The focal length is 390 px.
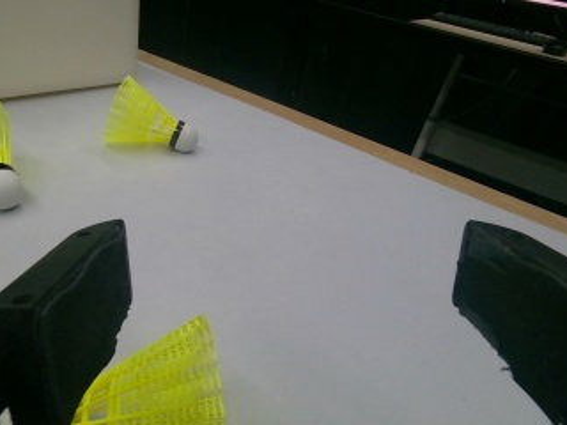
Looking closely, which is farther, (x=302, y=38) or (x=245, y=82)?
(x=245, y=82)

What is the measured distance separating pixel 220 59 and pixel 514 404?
1.586 m

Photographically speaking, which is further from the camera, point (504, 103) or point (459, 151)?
point (459, 151)

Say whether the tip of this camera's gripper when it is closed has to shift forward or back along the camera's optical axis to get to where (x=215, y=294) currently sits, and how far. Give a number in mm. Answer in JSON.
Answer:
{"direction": "forward", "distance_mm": 114}

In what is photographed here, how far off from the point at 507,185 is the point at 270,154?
4.977 feet

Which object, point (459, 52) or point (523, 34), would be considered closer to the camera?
point (459, 52)

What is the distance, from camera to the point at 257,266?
0.257 metres

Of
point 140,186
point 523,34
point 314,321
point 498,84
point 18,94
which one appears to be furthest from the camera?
point 498,84

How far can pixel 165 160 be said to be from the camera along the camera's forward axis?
13.56 inches

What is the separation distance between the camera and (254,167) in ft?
1.211

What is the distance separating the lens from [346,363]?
8.25 inches

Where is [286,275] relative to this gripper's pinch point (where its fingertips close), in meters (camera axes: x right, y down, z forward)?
(0.000, 0.033, 0.143)

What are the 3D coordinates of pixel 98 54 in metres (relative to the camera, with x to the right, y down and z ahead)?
(-0.212, -0.182, 0.425)

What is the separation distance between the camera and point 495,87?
4.889 ft

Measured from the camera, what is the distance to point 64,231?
0.243 metres

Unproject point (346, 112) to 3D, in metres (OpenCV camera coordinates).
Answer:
(0.274, -0.442, 1.720)

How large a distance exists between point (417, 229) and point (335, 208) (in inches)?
2.84

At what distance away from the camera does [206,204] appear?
0.987 feet

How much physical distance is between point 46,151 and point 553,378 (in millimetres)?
359

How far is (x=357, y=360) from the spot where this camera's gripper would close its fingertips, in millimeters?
130

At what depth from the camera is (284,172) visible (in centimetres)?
37.3

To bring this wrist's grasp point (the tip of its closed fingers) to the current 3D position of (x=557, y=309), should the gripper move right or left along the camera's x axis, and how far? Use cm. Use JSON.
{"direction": "right", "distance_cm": 4.7}

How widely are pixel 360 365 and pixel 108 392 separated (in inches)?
5.22

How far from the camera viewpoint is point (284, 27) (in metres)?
1.480

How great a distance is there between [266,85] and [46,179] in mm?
1419

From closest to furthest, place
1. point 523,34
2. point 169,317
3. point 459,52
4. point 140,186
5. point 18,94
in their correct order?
point 169,317 → point 140,186 → point 18,94 → point 459,52 → point 523,34

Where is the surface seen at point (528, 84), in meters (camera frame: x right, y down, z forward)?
(0.884, -0.465, 1.446)
